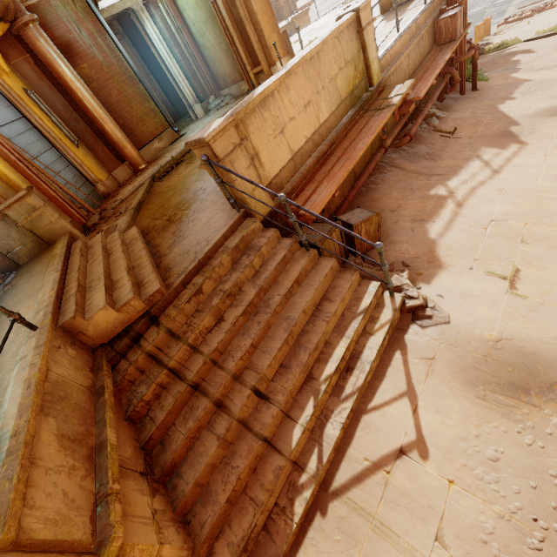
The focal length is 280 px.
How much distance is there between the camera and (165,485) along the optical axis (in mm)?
2893

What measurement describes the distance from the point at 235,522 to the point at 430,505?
1.85 meters

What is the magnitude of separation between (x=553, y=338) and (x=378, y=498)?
104 inches

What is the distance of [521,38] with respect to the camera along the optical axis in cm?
1339

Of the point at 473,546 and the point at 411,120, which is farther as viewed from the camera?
the point at 411,120

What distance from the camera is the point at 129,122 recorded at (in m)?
9.44

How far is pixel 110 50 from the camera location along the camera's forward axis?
28.7 feet

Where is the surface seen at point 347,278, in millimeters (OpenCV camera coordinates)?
(989, -6, 3982)

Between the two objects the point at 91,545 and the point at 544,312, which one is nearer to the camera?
the point at 91,545

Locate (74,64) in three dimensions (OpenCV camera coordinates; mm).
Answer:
(-5983, -6263, 8164)

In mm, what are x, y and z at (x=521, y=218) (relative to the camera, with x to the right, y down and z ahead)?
(4084, -1016, 4676)

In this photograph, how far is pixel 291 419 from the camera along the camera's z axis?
3184 mm

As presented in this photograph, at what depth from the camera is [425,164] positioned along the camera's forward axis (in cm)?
703

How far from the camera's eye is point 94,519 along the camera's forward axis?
203cm

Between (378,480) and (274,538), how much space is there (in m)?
1.14

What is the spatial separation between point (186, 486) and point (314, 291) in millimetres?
2581

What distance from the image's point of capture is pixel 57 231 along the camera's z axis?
5.65 meters

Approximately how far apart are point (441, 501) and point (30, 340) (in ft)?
14.1

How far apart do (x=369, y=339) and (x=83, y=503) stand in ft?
10.4

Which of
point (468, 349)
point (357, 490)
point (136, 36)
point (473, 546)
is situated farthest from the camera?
point (136, 36)

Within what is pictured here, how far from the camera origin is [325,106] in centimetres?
550

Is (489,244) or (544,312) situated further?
(489,244)

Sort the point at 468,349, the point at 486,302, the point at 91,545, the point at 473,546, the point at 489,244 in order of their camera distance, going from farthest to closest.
the point at 489,244 → the point at 486,302 → the point at 468,349 → the point at 473,546 → the point at 91,545
